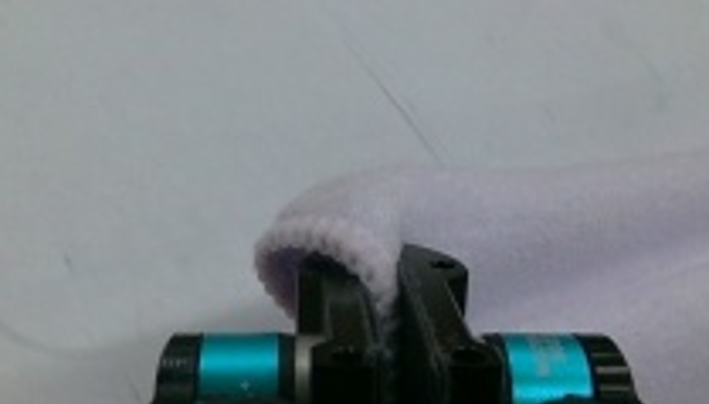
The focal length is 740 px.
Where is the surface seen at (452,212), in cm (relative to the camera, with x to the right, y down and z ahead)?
(2.2, 0.3, 17.2)

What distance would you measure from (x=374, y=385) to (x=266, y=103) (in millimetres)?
170

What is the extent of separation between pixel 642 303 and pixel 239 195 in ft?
0.38

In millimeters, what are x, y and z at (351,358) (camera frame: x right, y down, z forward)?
(0, 17, 81)

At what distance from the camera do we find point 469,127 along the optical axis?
10.30 inches

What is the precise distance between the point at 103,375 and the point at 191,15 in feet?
0.47

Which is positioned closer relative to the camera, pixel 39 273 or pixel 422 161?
pixel 39 273

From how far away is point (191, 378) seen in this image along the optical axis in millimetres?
81

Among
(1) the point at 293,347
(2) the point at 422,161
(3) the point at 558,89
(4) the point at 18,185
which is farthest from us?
(3) the point at 558,89

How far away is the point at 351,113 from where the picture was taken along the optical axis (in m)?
0.25

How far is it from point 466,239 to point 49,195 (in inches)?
4.23

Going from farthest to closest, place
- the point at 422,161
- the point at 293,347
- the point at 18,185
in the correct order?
the point at 422,161 > the point at 18,185 > the point at 293,347

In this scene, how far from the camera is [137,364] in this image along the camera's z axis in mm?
164

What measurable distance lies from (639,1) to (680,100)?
7.4 cm

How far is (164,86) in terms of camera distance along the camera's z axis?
0.753 feet

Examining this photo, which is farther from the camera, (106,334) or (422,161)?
(422,161)

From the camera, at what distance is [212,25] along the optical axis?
25.7 centimetres

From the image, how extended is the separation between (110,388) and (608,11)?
28.7cm

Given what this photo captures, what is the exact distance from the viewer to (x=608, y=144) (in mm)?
280

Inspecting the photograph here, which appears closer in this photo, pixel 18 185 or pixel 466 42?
pixel 18 185

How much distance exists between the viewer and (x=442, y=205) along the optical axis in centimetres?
17.1

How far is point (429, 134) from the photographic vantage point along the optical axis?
0.25m

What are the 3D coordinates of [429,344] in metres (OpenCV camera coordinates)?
(0.008, 0.016, 0.083)
